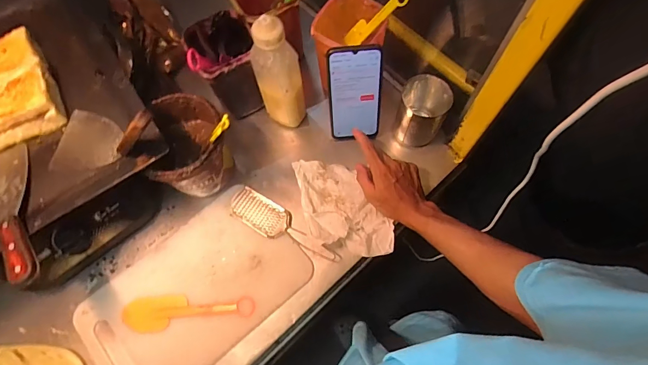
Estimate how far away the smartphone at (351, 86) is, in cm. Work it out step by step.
Edges: (348, 46), (352, 137)
True span across the line of sight: about 14.0 cm
Span in the image = sqrt((352 - 348)^2 + (137 - 46)^2) = 91 px
Focal length: about 390 px
Distance from the camera = focal length * true span / span in the image = 390 * 14.0 / 91 = 60.0 cm
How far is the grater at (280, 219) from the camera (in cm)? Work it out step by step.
Edges: (234, 194), (336, 261)
True span across the line of sight: about 19.2 cm
Span in the image = sqrt((336 - 234)^2 + (261 - 194)^2) = 122 px
Distance from the camera = focal length * true span / span in the image = 390 * 19.2 / 122 = 61.4 cm
